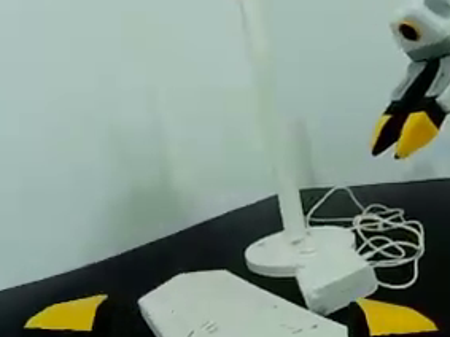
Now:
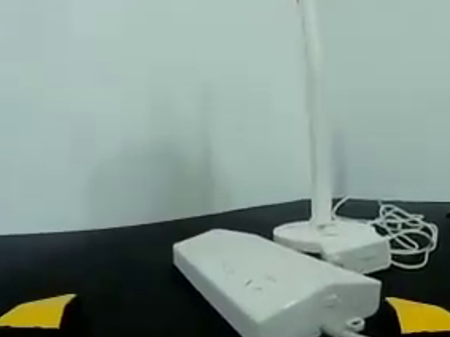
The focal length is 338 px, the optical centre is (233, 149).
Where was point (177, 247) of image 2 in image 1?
[143, 302]
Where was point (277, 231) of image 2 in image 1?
[249, 253]
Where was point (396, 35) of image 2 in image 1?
[348, 13]
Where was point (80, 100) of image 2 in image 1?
[20, 140]
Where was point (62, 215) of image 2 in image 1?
[26, 264]
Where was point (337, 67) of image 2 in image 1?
[289, 53]
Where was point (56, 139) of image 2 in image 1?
[3, 186]
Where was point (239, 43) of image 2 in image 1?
[181, 45]
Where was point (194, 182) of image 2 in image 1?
[155, 202]
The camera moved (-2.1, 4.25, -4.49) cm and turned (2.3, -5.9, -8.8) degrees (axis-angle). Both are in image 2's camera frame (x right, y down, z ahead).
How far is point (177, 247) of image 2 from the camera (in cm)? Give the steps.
In image 1: (143, 302)
Lens distortion: too large to triangulate
Estimated depth: about 32.3 cm
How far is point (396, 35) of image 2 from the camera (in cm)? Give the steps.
In image 1: (348, 13)
Lens distortion: too large to triangulate
Estimated depth: about 75.3 cm
